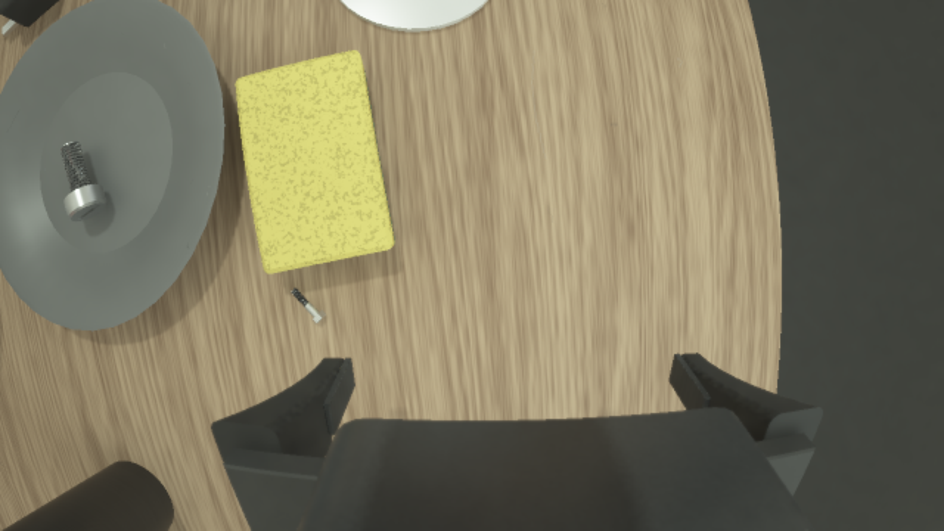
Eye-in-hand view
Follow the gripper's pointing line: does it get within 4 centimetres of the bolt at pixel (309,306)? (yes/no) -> no
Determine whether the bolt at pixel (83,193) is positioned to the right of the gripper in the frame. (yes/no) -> no
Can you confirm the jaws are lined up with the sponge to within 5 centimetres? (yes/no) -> no
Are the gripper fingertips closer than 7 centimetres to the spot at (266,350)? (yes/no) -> no
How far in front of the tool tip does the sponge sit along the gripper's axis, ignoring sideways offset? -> around 7.5 centimetres
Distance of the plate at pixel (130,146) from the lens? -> around 19.1 centimetres
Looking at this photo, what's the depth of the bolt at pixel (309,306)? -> around 20.8 centimetres
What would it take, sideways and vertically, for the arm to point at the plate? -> 18.6 centimetres left, 6.4 centimetres up
